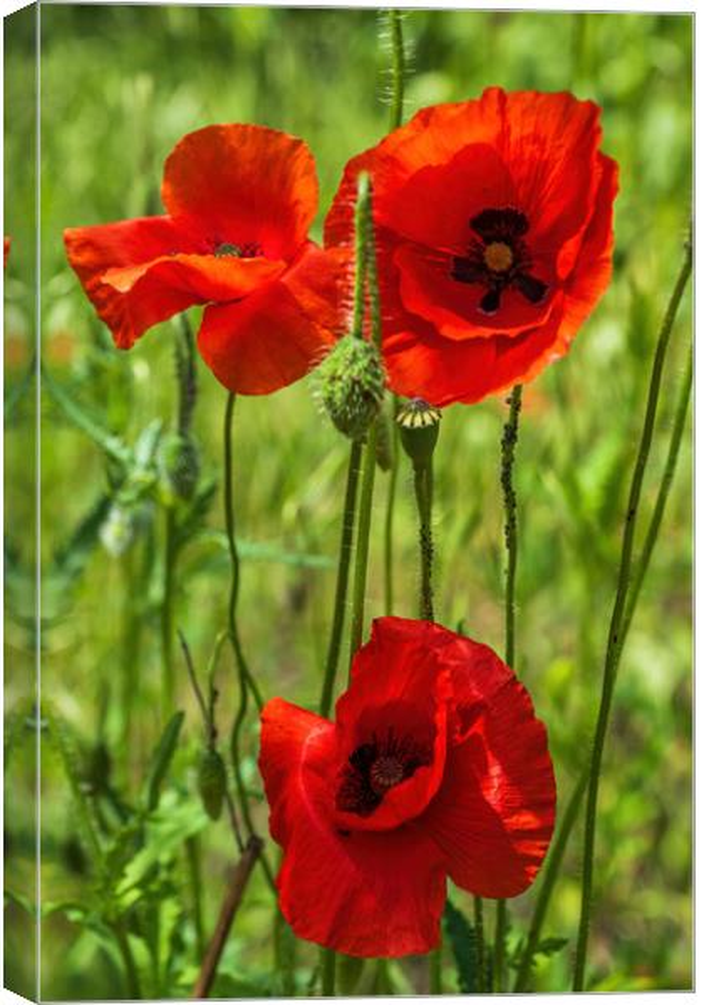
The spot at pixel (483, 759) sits 63.2 cm from the camera.
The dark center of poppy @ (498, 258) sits 65.4 cm from the camera.
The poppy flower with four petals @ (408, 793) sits 61.4 cm from the camera.
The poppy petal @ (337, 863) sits 62.6 cm from the camera.
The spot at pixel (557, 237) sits 64.6 cm from the camera.
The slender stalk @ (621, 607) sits 65.5 cm from the camera.
